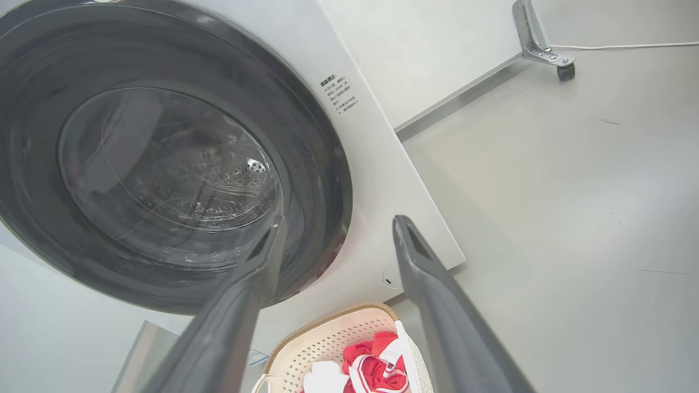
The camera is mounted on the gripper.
Q1. Tell me the distance from the camera to the basket at column 328, row 341. [inches]
A1. About 21.8in.

Q2. please estimate depth for pixel column 246, row 17
[inches]
A2. It's roughly 11.1in from the lens.

Q3. how much further back is pixel column 533, row 251 compared to pixel column 81, row 129
[inches]
A3. Roughly 7.6in farther from the camera.

Q4. depth check: pixel column 365, row 191 vs pixel column 538, row 57, which is farther
A4. I'd go with pixel column 538, row 57.

